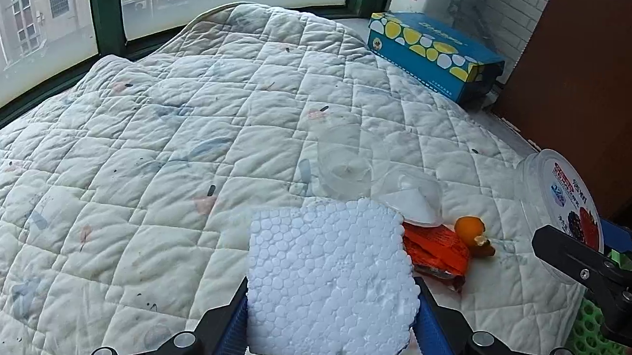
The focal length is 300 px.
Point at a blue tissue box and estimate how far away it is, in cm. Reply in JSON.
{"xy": [432, 55], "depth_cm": 42.0}
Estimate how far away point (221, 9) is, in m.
0.44
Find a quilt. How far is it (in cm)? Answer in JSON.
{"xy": [138, 178], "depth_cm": 25.5}
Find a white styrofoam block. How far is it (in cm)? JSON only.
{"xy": [329, 284], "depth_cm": 10.4}
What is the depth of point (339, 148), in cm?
32.5
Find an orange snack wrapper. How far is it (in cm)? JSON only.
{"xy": [435, 255], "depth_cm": 22.5}
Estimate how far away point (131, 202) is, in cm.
23.8
